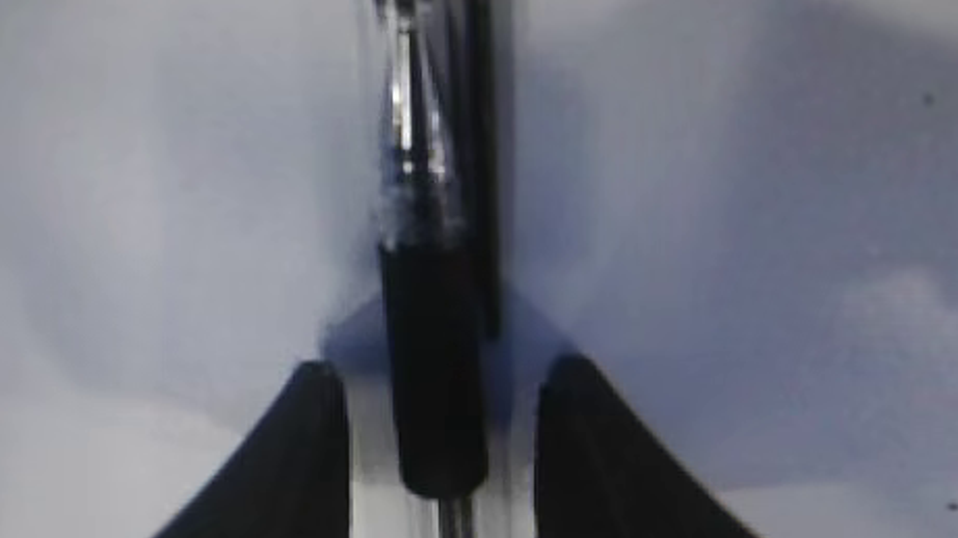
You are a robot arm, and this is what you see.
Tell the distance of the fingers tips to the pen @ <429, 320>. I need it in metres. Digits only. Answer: 0.017
